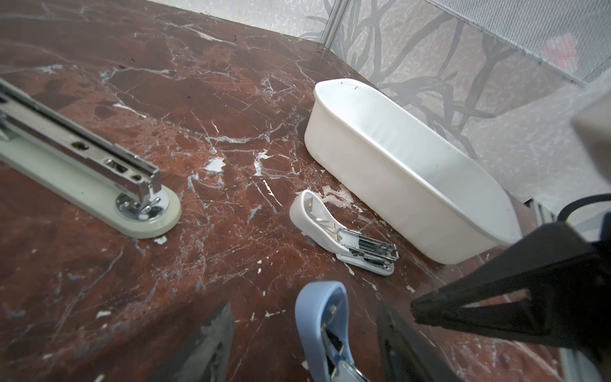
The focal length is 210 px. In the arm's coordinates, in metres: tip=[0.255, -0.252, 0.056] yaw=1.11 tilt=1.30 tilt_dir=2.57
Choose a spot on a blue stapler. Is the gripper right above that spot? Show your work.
Blue stapler: pixel (317, 307)
Where the gripper would land: (302, 314)
Error right in the image: about 0.003 m
Error up in the image: about 0.000 m
Image right, in the arm's axes = (cos(yaw), sin(yaw)) = (cos(1.11), sin(1.11)) = (0.445, 0.896)
Image up, in the arm's axes = (-sin(yaw), cos(yaw)) = (-0.896, 0.445)
Move = error right * image right + error up * image up = 0.003 * (0.445, 0.896) + 0.000 * (-0.896, 0.445) = (0.001, 0.003) m
New position = tip + move = (0.255, -0.252) + (0.001, 0.003) = (0.256, -0.249) m
Length of the move = sqrt(0.001^2 + 0.003^2) = 0.003 m
Lined up (within 0.02 m)? 0.003 < 0.02, so yes
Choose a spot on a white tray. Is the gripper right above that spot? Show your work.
White tray: pixel (380, 179)
Where the gripper would land: (302, 314)
Error right in the image: about 0.088 m
Error up in the image: about 0.129 m
Image right, in the arm's axes = (cos(yaw), sin(yaw)) = (cos(1.11), sin(1.11)) = (0.445, 0.896)
Image up, in the arm's axes = (-sin(yaw), cos(yaw)) = (-0.896, 0.445)
Move = error right * image right + error up * image up = 0.088 * (0.445, 0.896) + 0.129 * (-0.896, 0.445) = (-0.076, 0.136) m
New position = tip + move = (0.255, -0.252) + (-0.076, 0.136) = (0.179, -0.116) m
Length of the move = sqrt((-0.076)^2 + 0.136^2) = 0.156 m
Lined up (within 0.02 m)? 0.156 >= 0.02, so no
